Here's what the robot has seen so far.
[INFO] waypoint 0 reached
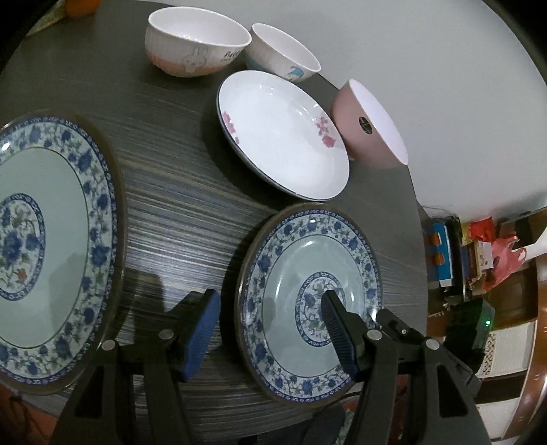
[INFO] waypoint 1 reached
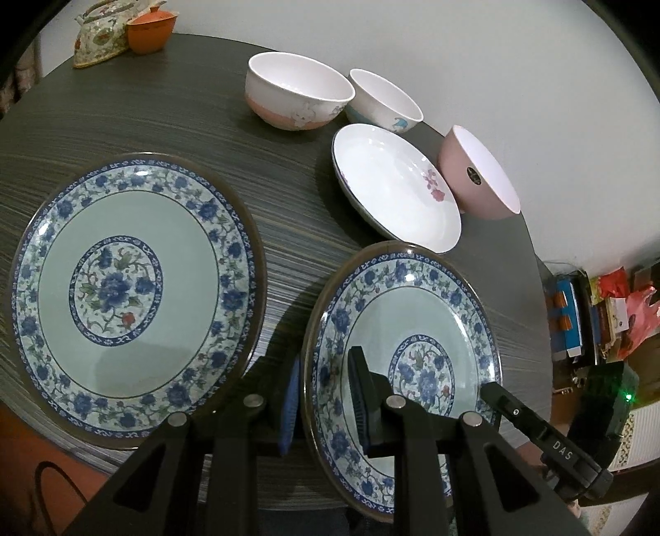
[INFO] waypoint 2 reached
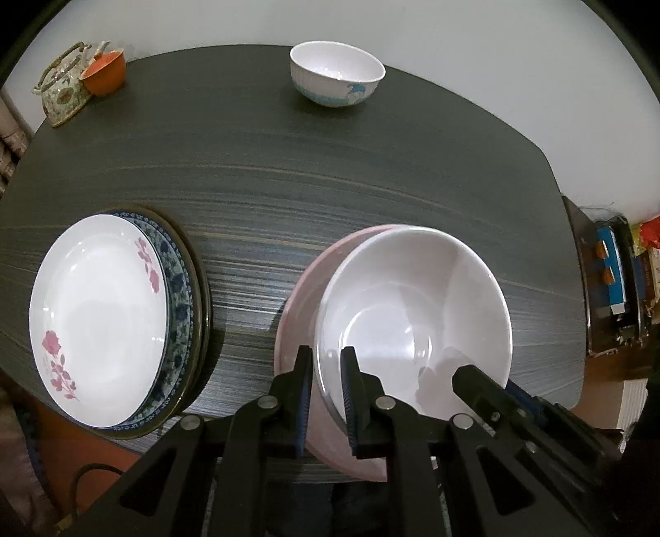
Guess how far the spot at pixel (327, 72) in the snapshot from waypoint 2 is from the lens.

23.1 centimeters

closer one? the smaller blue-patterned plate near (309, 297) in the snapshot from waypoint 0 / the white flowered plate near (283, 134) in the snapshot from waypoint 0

the smaller blue-patterned plate

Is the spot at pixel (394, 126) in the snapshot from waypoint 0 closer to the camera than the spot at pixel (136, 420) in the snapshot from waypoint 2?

nope

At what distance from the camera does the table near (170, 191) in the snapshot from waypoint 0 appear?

14.3 centimeters

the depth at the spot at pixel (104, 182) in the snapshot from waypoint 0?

9.7 centimeters

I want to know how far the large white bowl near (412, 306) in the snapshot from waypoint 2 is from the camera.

14.1 centimeters

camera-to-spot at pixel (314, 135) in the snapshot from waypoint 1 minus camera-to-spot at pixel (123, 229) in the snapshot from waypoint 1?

12.9 centimeters

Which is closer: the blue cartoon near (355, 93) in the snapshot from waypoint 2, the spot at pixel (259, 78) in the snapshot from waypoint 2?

the blue cartoon near (355, 93) in the snapshot from waypoint 2

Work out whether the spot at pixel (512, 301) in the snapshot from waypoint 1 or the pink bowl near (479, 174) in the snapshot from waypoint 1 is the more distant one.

the spot at pixel (512, 301) in the snapshot from waypoint 1

